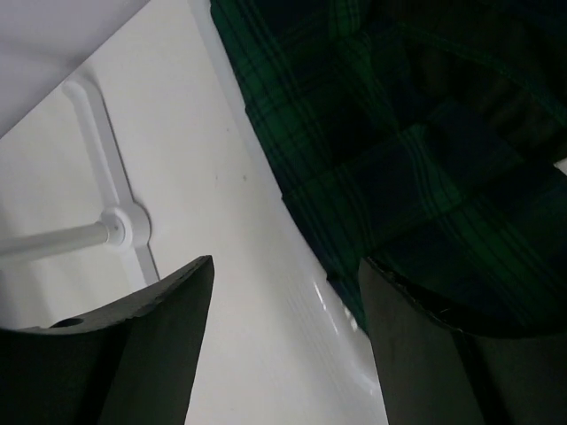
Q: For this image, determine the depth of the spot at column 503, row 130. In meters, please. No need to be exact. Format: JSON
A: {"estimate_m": 0.26}
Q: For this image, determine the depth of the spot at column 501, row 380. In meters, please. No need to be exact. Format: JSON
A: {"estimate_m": 0.05}
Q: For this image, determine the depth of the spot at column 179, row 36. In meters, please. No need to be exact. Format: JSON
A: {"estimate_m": 0.40}
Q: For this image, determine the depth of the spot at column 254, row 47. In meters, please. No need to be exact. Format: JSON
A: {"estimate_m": 0.23}
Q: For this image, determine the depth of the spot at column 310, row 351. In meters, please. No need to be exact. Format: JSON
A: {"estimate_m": 0.38}
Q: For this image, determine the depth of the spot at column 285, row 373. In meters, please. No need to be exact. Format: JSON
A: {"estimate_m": 0.39}
